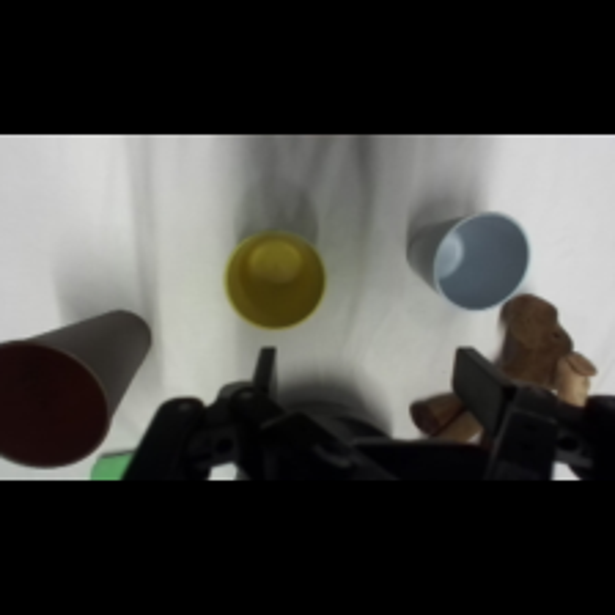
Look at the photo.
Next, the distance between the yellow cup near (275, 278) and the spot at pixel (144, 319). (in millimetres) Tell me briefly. Just about 139 millimeters.
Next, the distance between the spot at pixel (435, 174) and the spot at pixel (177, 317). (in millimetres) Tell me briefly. Just about 291 millimeters.
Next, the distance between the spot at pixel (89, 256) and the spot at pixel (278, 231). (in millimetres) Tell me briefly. Just about 182 millimeters.
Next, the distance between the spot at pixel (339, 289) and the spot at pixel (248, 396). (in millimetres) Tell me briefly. Just about 247 millimeters.
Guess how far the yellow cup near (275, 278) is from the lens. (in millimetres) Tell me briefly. Around 334 millimeters.
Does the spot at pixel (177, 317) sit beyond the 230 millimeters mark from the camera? yes
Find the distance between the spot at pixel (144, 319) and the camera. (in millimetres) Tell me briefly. The camera is 335 millimeters from the spot at pixel (144, 319).
